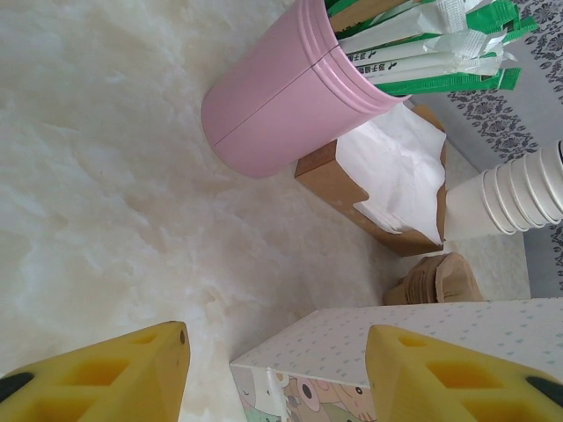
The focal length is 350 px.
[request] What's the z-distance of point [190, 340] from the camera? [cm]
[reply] I'd say 26.3 centimeters.
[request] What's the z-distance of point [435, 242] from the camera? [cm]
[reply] I'd say 42.5 centimeters.
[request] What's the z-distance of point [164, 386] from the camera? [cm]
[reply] I'd say 7.7 centimeters.
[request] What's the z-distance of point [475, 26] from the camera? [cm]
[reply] I'd say 16.3 centimeters.
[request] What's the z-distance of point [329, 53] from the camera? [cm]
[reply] I'd say 20.8 centimeters.
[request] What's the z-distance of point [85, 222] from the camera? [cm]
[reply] I'd say 23.8 centimeters.
